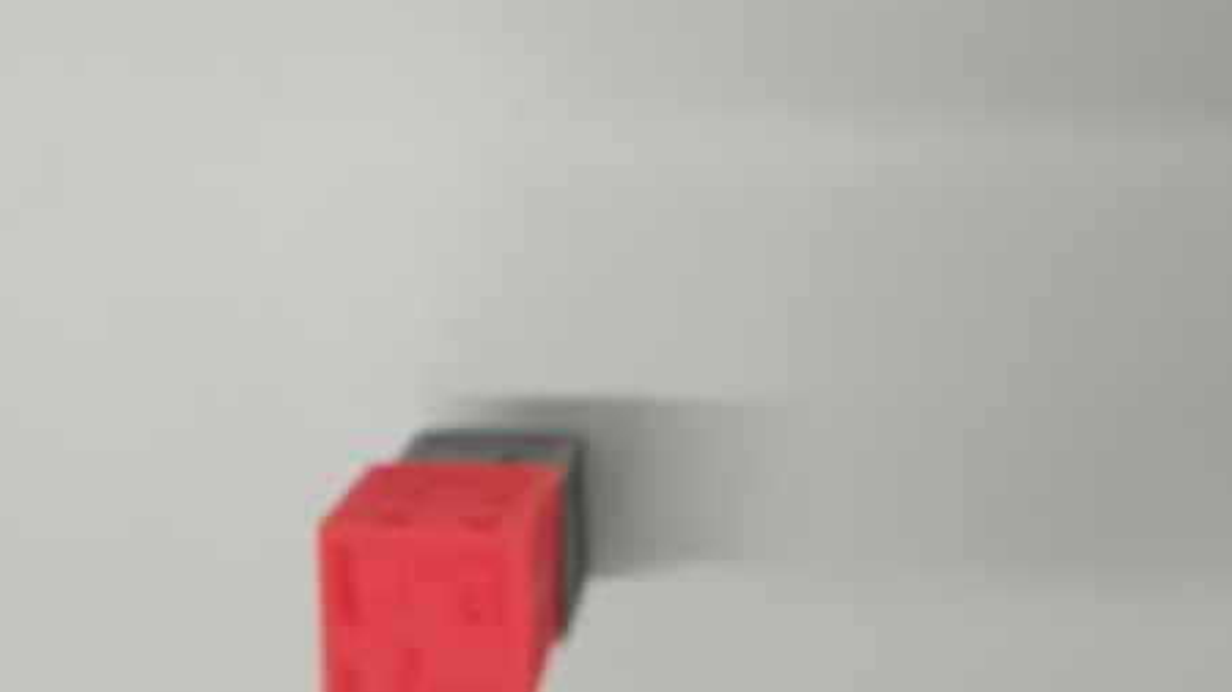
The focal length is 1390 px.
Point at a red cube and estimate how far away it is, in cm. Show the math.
Location: (443, 550)
Edge pixels: (325, 587), (561, 587)
Size in pixels = 561 − 325 = 236 px
Physical size ≈ 6.7 cm
Depth = focal length × physical size ÷ size in pixels = 1390 × 6.7 ÷ 236 = 39.5 cm
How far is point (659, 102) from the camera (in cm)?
43.8
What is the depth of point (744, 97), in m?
0.44
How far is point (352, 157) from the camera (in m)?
0.44
